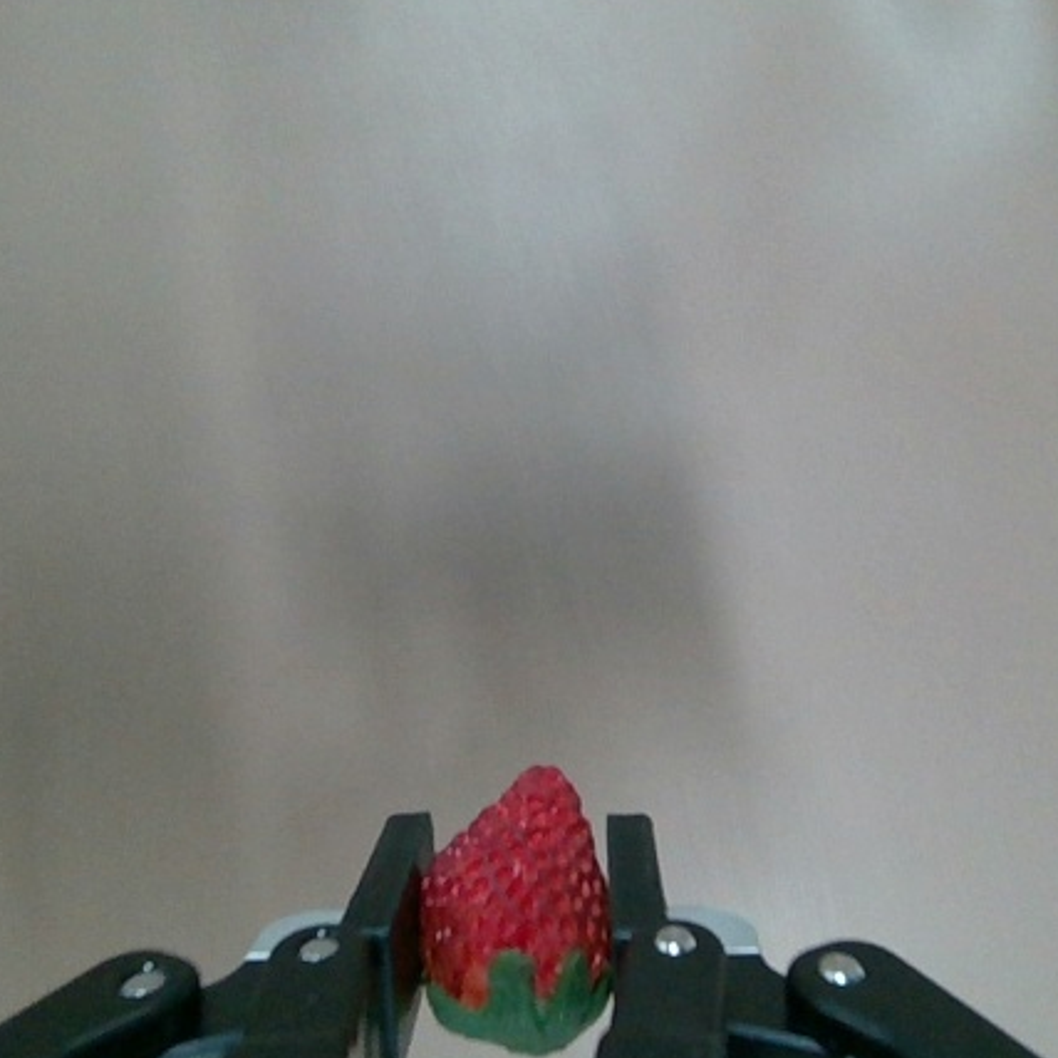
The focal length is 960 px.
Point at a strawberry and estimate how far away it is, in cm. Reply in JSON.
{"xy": [514, 893], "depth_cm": 13.8}
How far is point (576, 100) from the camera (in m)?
0.329
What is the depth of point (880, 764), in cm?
28.2
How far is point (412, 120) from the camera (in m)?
0.330
